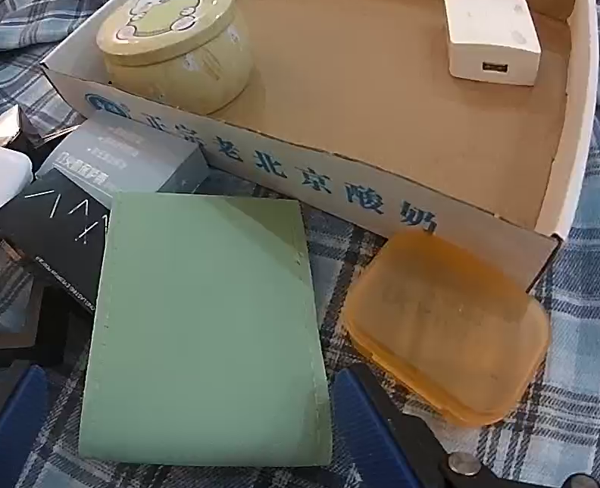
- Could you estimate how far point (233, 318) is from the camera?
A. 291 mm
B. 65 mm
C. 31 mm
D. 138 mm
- D.
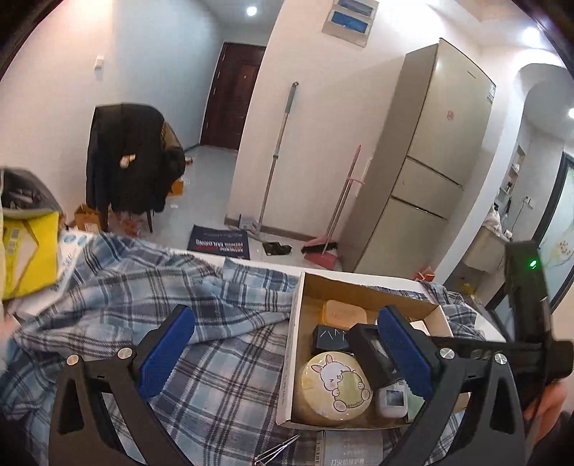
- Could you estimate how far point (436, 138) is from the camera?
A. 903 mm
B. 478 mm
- A.
